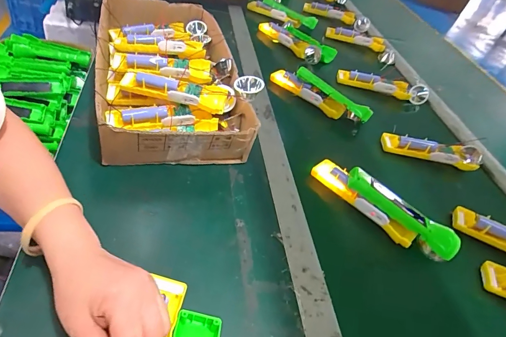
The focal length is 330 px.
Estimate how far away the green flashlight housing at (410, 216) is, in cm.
45.7
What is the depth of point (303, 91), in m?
0.646
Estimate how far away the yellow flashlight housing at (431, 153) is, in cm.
59.9
